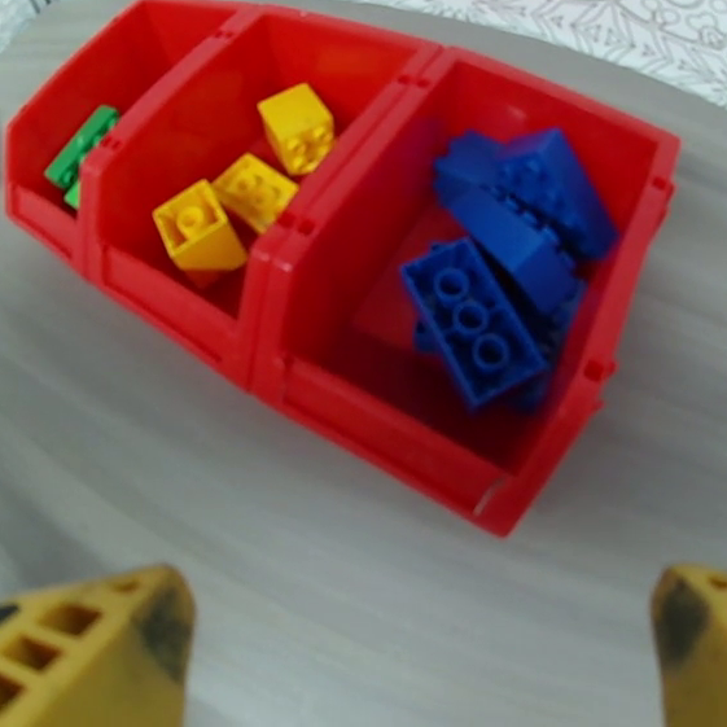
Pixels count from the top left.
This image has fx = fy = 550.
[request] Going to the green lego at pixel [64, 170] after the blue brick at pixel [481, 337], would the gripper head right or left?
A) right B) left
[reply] B
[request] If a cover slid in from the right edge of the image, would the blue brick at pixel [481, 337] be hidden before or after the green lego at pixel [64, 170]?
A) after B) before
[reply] B
